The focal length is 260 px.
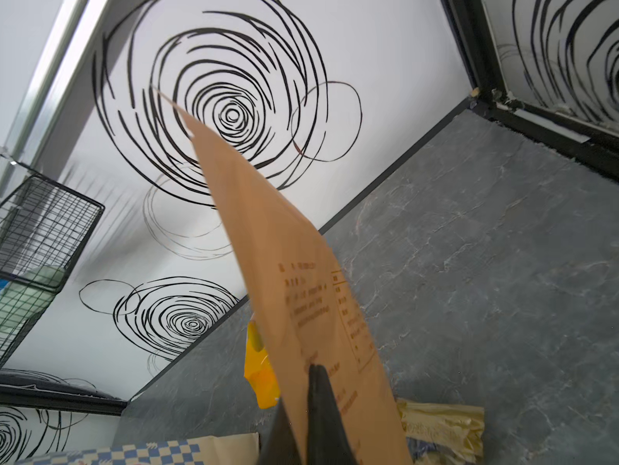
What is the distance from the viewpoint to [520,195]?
289 mm

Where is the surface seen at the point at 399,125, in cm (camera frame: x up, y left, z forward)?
(17.1, -15.2, 44.6)

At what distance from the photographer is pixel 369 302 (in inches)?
14.04

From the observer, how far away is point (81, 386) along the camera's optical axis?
29.85 inches

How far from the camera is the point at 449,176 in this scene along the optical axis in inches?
14.25

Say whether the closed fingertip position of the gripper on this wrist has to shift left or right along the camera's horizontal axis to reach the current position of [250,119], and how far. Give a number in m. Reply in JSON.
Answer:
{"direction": "left", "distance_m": 0.089}

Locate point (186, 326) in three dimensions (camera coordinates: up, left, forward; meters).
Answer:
(-0.227, 0.319, 0.669)

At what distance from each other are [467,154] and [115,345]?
0.878m

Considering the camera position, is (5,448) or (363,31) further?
(5,448)

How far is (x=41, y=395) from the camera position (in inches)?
27.32

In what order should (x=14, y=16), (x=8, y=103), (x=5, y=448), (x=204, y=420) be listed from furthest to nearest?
(x=5, y=448), (x=204, y=420), (x=8, y=103), (x=14, y=16)

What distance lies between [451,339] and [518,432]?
3.11 inches

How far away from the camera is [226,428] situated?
1.429 feet

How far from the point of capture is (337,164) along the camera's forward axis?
0.467 meters

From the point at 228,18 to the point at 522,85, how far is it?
1.329 feet

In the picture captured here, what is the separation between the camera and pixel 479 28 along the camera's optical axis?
1.151ft

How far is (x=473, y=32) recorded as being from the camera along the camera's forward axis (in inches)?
13.98

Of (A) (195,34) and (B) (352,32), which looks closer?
(A) (195,34)

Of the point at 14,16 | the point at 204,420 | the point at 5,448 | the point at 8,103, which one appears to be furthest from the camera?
the point at 5,448

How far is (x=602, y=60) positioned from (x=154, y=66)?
0.495 m

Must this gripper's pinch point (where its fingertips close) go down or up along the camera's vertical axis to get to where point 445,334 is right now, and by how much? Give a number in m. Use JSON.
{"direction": "down", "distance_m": 0.051}

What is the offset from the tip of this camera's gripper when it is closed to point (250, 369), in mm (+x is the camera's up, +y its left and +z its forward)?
(-119, 75, 247)

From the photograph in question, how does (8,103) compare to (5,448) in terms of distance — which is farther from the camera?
(5,448)

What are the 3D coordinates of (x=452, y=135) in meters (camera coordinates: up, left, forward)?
(0.134, -0.212, 0.390)

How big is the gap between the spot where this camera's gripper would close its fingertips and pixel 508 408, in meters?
0.230

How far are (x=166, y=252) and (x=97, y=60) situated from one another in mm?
316

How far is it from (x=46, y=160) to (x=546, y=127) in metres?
0.683
